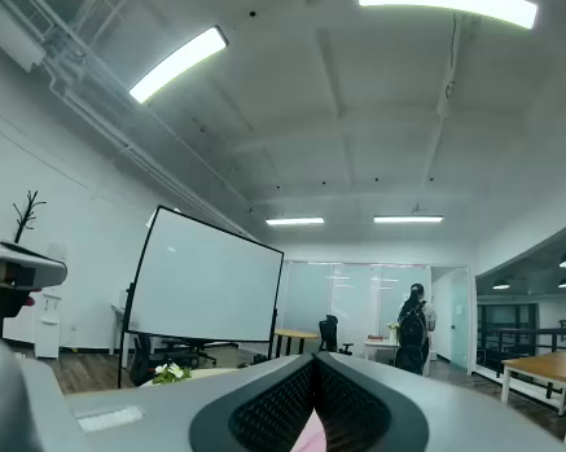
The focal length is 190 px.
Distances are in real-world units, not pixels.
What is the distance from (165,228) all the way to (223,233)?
17.65 inches

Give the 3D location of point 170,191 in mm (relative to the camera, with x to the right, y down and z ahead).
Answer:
(-1969, -644, 3321)

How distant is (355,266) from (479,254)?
9.179 ft

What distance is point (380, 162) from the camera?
3128 mm

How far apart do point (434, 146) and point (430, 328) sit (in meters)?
2.678

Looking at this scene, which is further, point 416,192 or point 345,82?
point 416,192

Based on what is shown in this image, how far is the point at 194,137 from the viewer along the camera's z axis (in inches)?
134.71

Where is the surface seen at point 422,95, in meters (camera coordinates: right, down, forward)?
(1.652, -1.740, 1.904)

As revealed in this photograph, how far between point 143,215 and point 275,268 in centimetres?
248.3

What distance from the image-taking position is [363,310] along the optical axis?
354.2cm

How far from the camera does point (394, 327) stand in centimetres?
259.9

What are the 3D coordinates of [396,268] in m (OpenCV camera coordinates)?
(2.424, 0.869, 3.651)

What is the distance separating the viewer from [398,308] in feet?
10.703

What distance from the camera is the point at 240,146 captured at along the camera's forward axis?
3364 millimetres

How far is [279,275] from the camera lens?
1.859 m

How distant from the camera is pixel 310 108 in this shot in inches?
101.87

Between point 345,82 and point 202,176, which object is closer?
point 345,82

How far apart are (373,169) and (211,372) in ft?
12.002

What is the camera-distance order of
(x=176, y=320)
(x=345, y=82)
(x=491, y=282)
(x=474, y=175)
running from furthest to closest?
(x=491, y=282), (x=474, y=175), (x=345, y=82), (x=176, y=320)

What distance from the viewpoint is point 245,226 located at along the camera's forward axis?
4885 millimetres

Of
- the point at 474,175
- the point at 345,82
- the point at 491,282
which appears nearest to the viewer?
the point at 345,82

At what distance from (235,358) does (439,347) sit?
4.828 m

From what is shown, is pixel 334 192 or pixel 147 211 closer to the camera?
pixel 147 211
